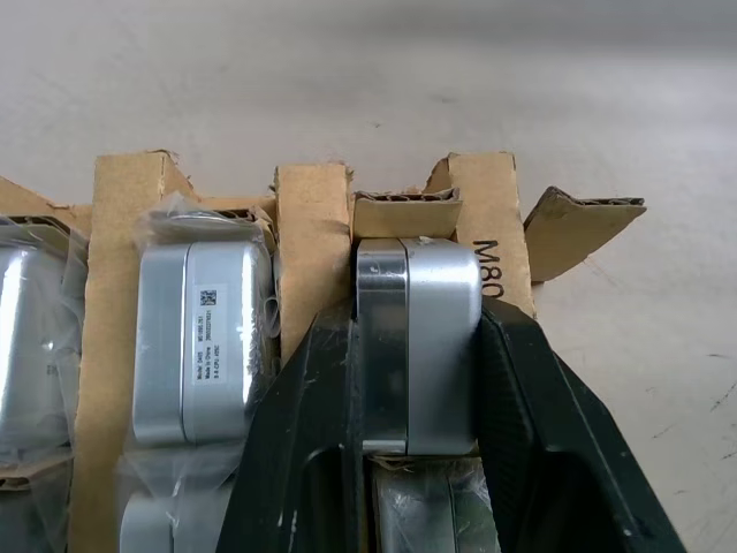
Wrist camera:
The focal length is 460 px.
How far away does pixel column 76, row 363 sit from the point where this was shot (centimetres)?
10 cm
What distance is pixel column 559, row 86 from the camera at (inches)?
7 in
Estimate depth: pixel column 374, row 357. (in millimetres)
82 mm
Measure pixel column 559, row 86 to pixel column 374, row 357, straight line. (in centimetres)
15 cm
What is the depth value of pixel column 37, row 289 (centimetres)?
9 cm
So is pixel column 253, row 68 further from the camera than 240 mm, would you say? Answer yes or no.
no
